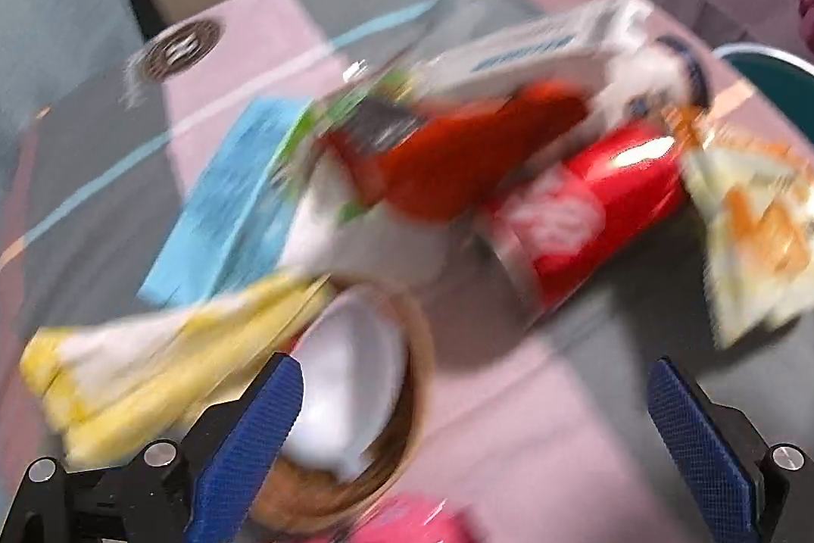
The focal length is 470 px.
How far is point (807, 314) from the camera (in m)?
0.201
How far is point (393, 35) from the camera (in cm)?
31.3
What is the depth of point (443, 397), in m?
0.189
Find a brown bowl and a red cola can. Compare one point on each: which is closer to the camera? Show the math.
Brown bowl: pixel (297, 500), depth: about 14.3 cm
Red cola can: pixel (562, 224), depth: about 17.0 cm
Compare the depths: 14.3 < 17.0
Answer: brown bowl
